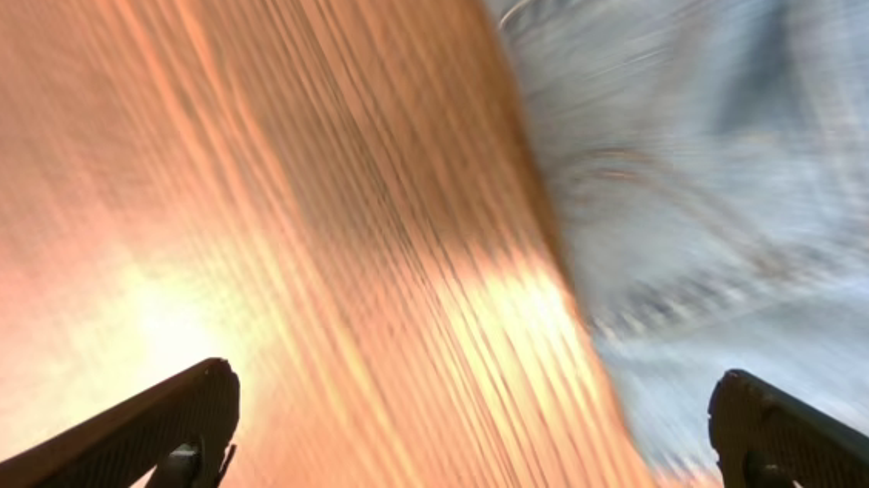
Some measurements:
Question: State the lateral offset of the denim with respect to the gripper tips. In centimeters, please. Round it. Answer in JSON. Count right as positive.
Answer: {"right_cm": 11}

Question: How far does the camera sit from the denim in centimeters? Round it. Answer in JSON.
Answer: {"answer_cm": 21}

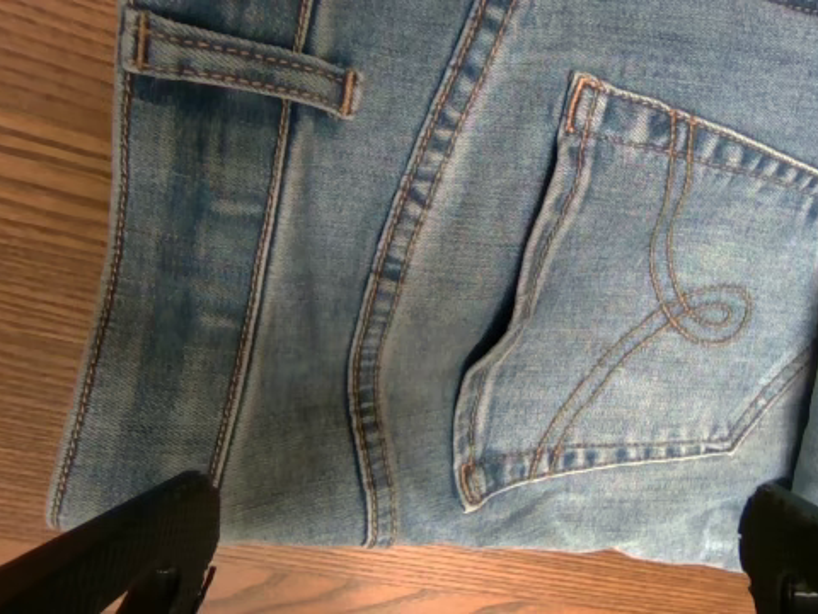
Question: State the lateral offset of the pocket at (646, 357) with respect to the gripper tips. In centimeters, please. Round it. Answer in JSON. Positive means right.
Answer: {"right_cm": 6}

Question: How far does the camera sit from the pocket at (646, 357) in centimeters? Round it. Answer in JSON.
Answer: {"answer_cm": 21}

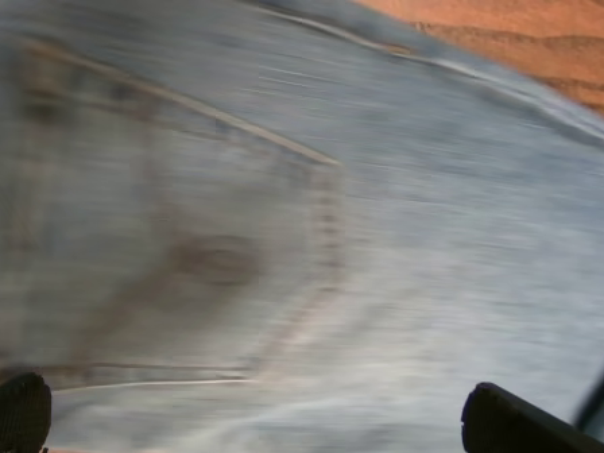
Question: State the lateral offset of the denim with respect to the gripper tips. In centimeters, please. Round it. Answer in JSON. Positive means right.
Answer: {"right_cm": -1}

Question: How far does the camera sit from the denim in centimeters? Round it. Answer in JSON.
Answer: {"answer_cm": 20}

